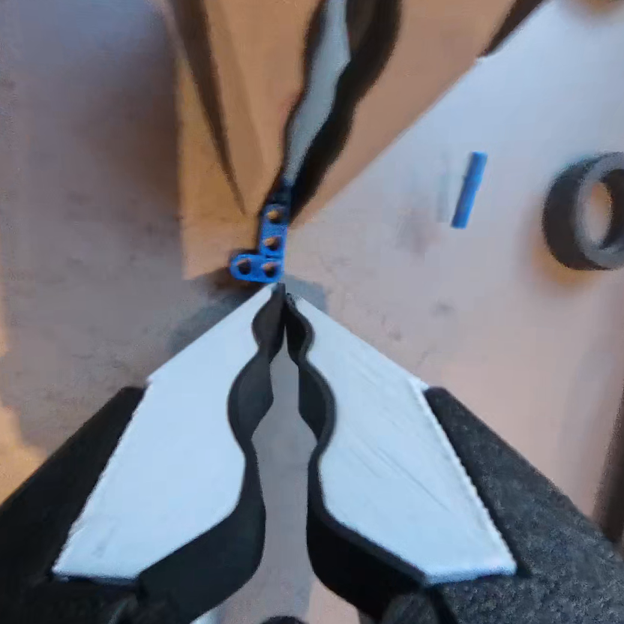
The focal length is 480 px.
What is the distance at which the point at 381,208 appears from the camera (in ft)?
0.546

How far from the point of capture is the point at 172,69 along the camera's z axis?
139 mm

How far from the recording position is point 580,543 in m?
0.068

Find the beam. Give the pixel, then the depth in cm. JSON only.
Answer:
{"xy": [262, 255], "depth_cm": 14.5}

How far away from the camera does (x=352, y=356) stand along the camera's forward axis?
0.107 metres

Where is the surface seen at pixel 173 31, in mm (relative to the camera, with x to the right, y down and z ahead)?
(-39, -77, 139)

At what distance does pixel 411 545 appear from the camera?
0.066 m

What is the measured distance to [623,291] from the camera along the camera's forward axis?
0.686 ft

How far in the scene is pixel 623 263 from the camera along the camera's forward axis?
0.618 feet

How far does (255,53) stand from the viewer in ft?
0.346

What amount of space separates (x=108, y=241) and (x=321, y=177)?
0.062m

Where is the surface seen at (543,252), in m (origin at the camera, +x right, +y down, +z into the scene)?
(0.088, -0.021, 0.193)
